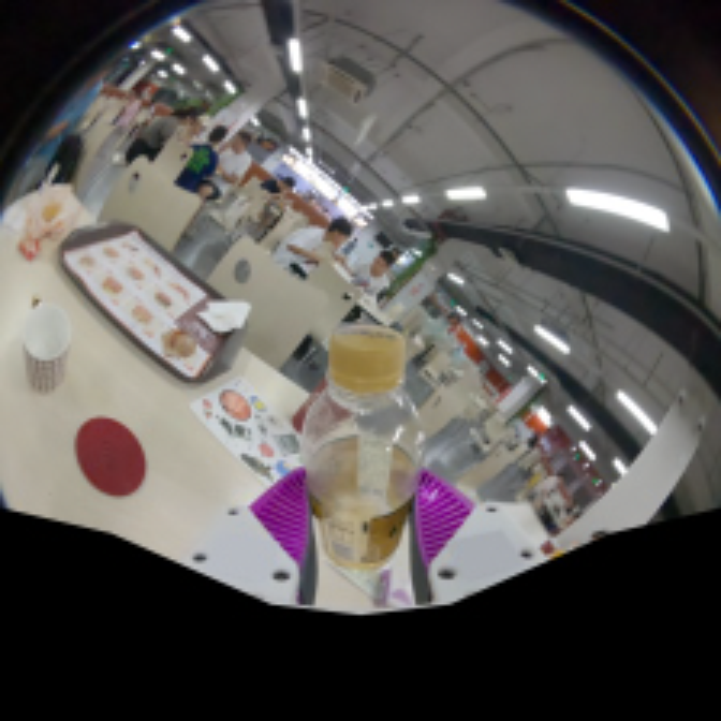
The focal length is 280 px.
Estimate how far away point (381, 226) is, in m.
7.714
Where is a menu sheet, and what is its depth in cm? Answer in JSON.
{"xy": [143, 291], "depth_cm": 36.1}
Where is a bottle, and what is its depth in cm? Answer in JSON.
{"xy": [362, 452], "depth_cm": 9.3}
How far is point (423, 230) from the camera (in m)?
6.715
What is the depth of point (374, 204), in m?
7.135
